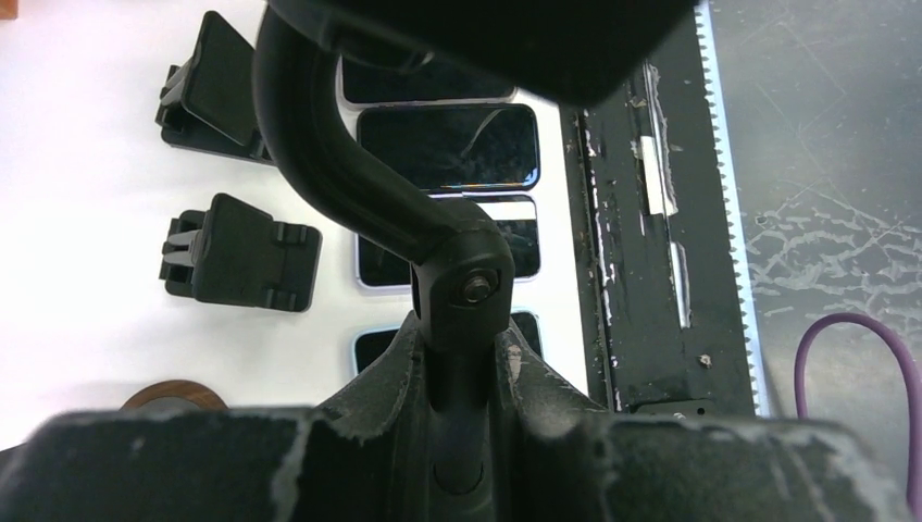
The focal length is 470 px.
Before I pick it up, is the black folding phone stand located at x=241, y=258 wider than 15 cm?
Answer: no
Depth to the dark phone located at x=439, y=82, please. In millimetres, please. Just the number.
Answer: 397
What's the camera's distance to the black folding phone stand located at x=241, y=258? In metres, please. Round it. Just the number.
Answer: 0.32
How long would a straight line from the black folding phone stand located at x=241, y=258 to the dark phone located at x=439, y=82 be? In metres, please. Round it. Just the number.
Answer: 0.21
